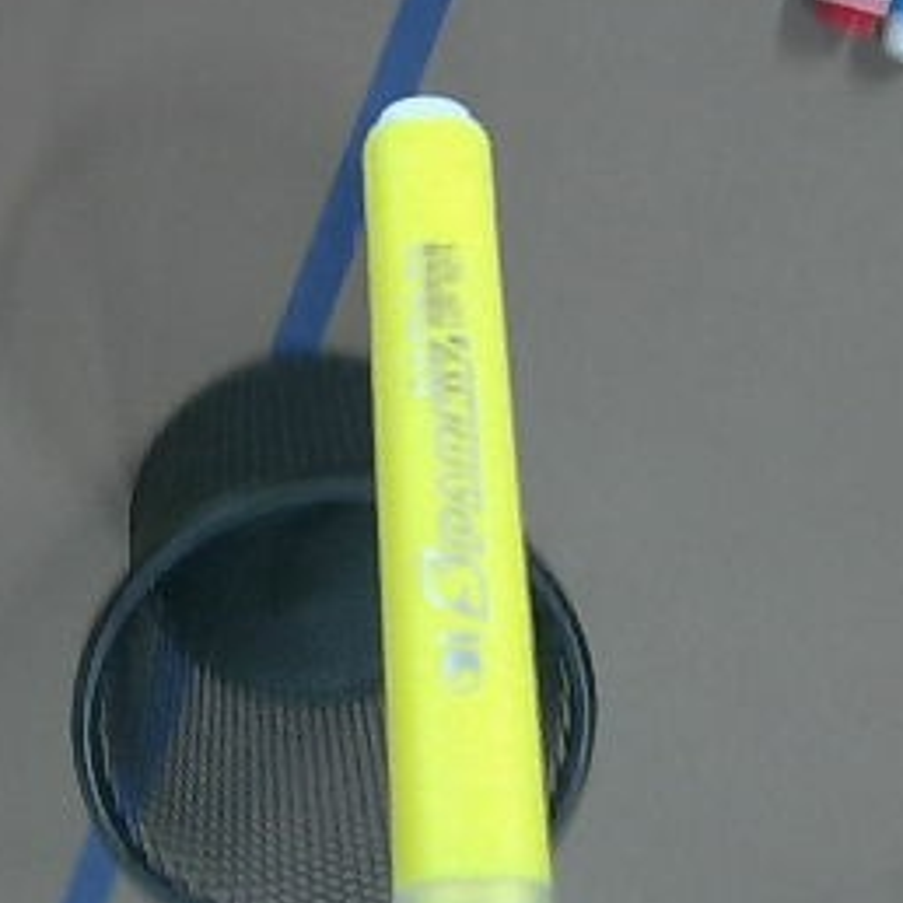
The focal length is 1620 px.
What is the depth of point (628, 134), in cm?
35.7
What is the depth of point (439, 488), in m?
0.17
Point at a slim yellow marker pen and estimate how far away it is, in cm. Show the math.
Location: (474, 869)
Opposite edges: (386, 646), (529, 637)
Apparent span = √((529 − 386)² + (646 − 637)²) = 143 px
Actual span ≈ 1.4 cm
Distance from the camera = focal length × actual span / apparent span = 1620 × 1.4 / 143 = 15.9 cm
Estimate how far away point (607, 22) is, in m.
0.35
